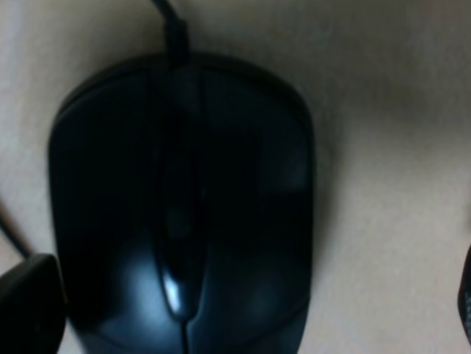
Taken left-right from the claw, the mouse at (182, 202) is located 16 millimetres left.
